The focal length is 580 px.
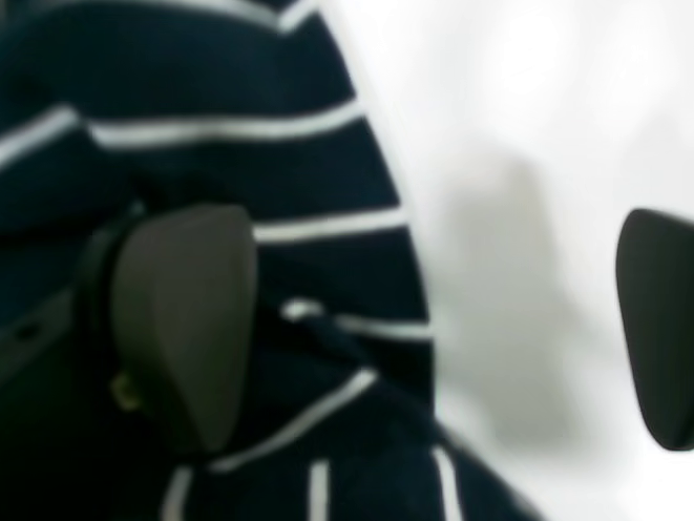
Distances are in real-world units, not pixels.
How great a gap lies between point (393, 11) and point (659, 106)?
0.231ft

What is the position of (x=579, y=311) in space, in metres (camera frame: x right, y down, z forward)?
(0.058, 0.013, 0.137)

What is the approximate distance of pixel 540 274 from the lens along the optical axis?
13.9 cm

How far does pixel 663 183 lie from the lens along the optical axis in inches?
5.22

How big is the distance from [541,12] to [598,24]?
0.048ft

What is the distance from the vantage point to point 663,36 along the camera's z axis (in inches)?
5.21

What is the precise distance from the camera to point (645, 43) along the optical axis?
0.133 metres

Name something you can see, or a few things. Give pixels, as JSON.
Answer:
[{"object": "rumpled t-shirt", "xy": [175, 131]}]

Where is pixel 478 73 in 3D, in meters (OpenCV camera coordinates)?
(0.033, -0.047, 0.142)

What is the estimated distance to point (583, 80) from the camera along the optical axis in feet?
0.449

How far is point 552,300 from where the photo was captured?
0.452 feet

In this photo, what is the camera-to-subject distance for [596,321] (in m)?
0.136

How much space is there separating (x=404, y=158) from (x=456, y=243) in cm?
2.5

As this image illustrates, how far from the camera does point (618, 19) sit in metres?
0.135
